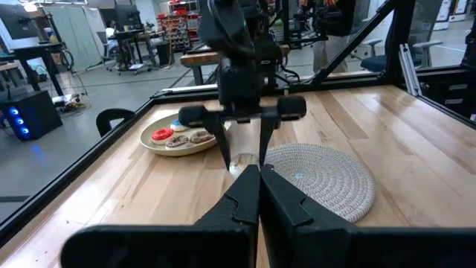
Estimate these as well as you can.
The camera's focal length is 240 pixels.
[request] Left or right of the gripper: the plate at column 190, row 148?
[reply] Should be left.
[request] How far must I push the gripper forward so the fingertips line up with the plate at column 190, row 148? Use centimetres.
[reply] Estimated 32.6 centimetres.
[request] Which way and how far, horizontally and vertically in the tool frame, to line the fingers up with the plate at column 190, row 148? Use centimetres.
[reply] It's 10.4 centimetres to the left and 12.3 centimetres down in the gripper's frame.
